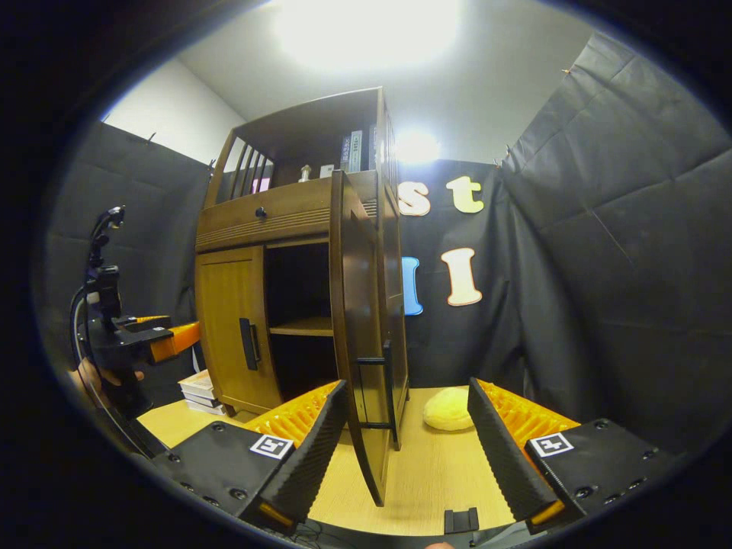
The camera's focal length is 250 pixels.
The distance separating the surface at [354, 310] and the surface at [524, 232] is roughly 1.046 m.
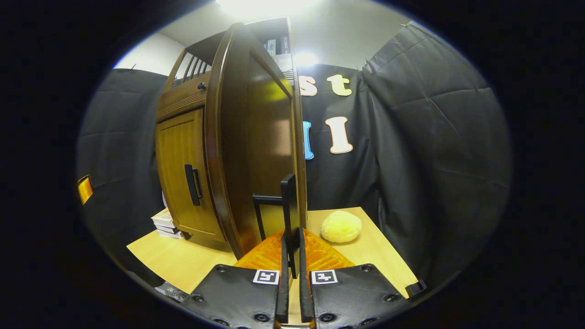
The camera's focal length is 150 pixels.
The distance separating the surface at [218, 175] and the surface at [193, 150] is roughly 0.357 m.
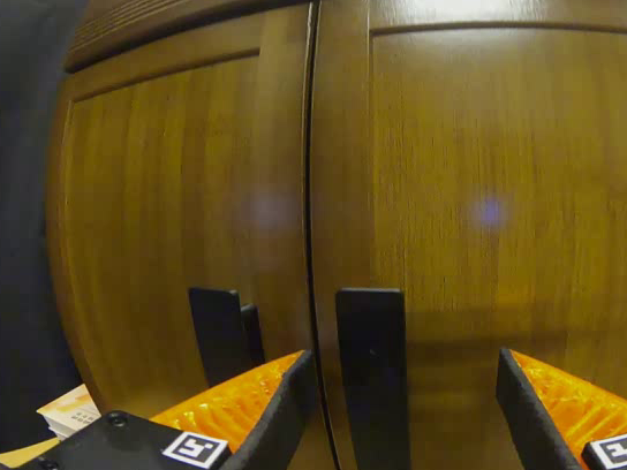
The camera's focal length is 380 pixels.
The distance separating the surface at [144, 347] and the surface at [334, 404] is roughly 0.149 m.
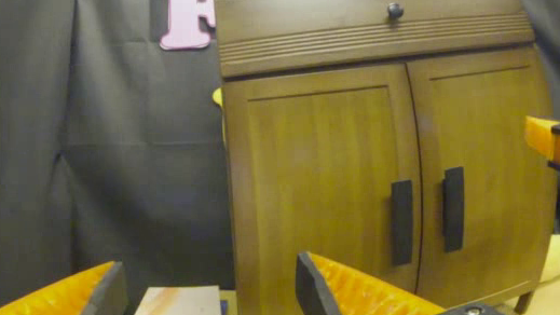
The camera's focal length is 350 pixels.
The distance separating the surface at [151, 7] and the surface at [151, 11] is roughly 0.024 m.
